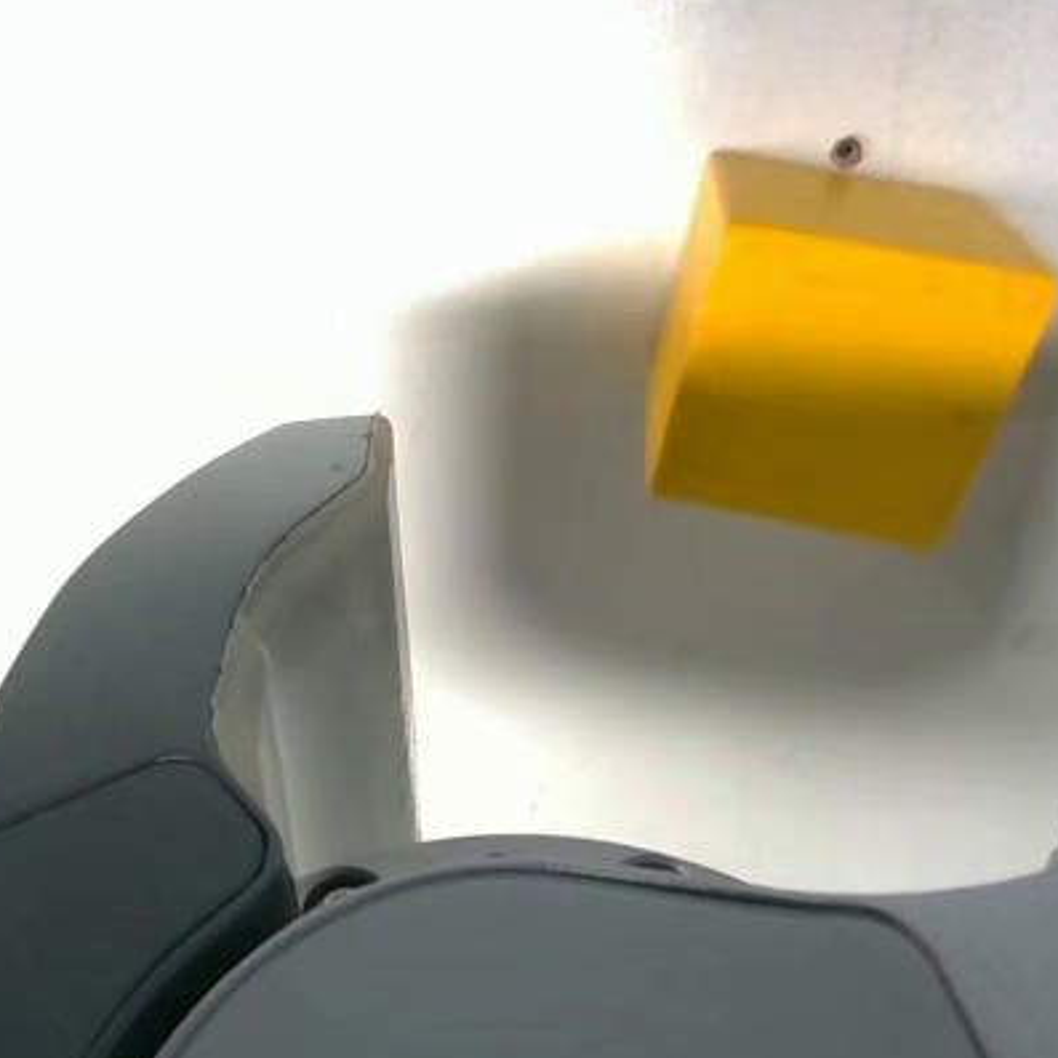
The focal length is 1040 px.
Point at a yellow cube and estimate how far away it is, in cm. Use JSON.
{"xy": [854, 323], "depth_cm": 12.9}
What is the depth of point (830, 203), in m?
0.138
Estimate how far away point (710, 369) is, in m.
0.136
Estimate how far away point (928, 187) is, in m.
0.153
